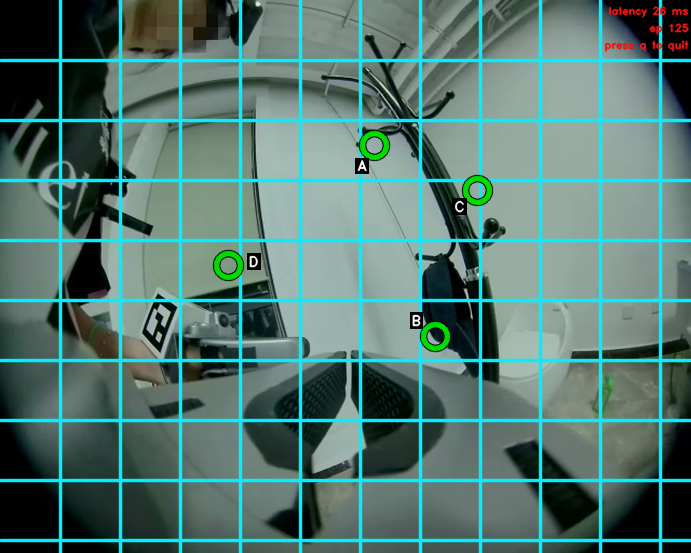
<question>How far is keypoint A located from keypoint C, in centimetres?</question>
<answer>Approx. 95.0 centimetres.</answer>
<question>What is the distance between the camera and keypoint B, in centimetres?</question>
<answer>Approx. 37.3 centimetres.</answer>
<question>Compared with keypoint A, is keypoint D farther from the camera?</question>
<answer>No.</answer>
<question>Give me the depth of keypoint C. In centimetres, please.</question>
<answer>Approx. 107.3 centimetres.</answer>
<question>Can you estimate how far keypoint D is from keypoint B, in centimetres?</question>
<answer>Approx. 101.2 centimetres.</answer>
